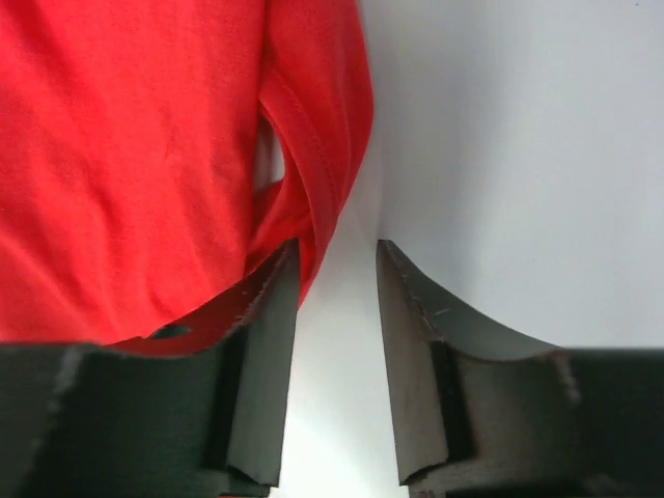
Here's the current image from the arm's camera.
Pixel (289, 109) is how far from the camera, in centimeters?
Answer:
About 12.8 cm.
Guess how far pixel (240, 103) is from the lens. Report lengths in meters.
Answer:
That's 0.132 m.
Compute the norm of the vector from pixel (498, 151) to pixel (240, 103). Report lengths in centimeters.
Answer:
8.5 cm
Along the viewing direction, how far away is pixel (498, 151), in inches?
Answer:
Roughly 5.1 in from the viewpoint.
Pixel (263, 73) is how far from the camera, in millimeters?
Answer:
It's about 129 mm away.
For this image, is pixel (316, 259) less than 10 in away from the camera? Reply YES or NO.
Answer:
YES
